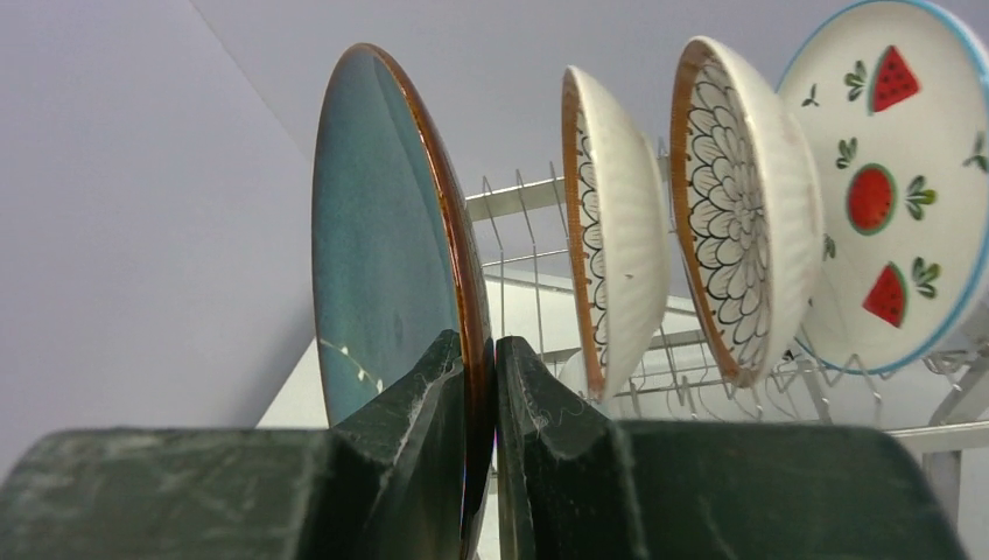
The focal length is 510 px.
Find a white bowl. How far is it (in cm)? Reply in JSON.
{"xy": [616, 204], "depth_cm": 22.2}
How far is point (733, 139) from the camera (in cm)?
32.0
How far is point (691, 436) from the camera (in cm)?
3.4
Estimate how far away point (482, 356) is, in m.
0.12
